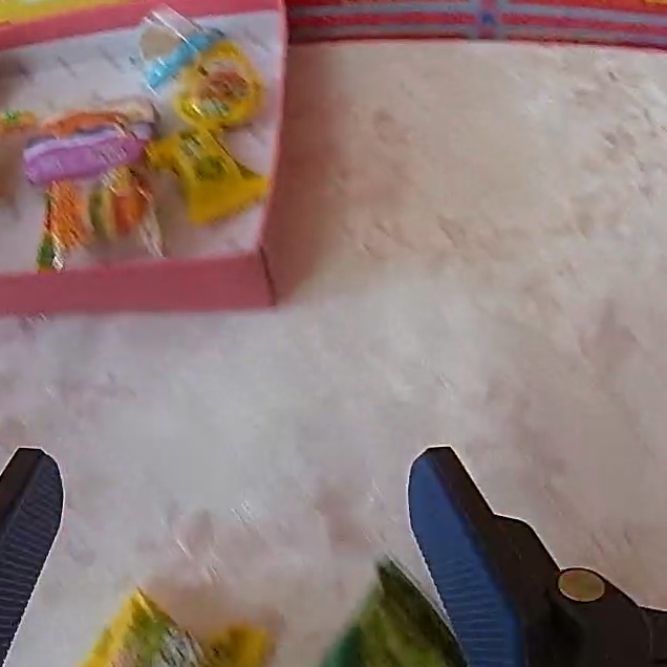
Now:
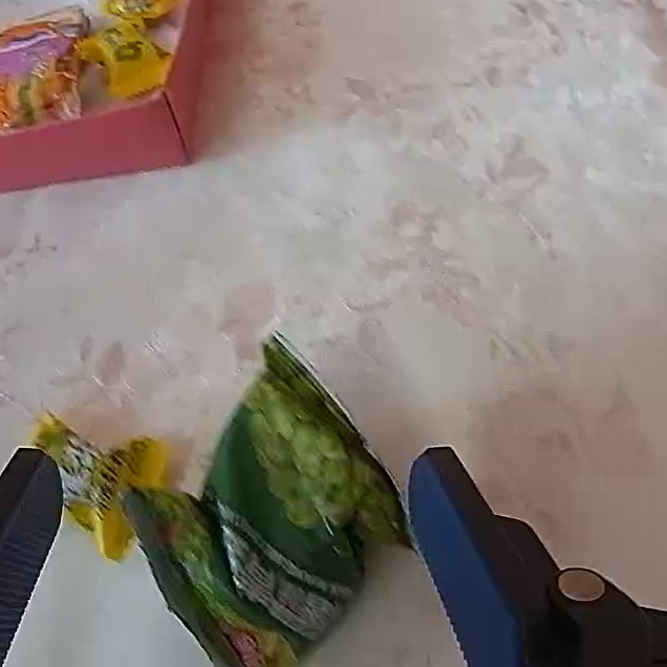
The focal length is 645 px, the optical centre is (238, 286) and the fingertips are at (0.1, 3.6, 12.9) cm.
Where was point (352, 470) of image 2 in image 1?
out of view
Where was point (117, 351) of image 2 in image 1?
[205, 518]
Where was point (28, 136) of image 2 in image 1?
[105, 270]
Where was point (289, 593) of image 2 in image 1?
out of view
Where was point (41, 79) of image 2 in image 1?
[113, 193]
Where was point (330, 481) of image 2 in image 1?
out of view
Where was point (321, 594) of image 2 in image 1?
out of view
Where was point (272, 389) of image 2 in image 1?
[385, 612]
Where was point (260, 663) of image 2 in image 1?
out of view
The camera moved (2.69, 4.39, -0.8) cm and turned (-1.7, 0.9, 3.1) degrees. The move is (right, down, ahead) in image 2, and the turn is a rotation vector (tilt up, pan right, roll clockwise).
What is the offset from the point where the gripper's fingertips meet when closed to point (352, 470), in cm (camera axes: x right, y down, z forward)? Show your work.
Match in image 1: out of view, so can't triangulate
Estimated depth ≈ 13.0 cm
Right of the camera ≈ 2.4 cm
Down from the camera ≈ 3.9 cm
From the fingertips = (right, down, depth) - fingertips = (2.4, 3.9, 13.0) - (0.1, 3.6, 12.9) = (2.3, 0.3, 0.1) cm
Between the fingers? maybe
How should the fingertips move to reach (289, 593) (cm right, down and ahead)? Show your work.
Match in image 1: out of view, so can't triangulate
Estimated depth ≈ 12.2 cm
Right of the camera ≈ 1.1 cm
Down from the camera ≈ 6.3 cm
From the fingertips = (right, down, depth) - fingertips = (1.1, 6.3, 12.2) - (0.1, 3.6, 12.9) = (1.0, 2.7, -0.7) cm
Between the fingers? no
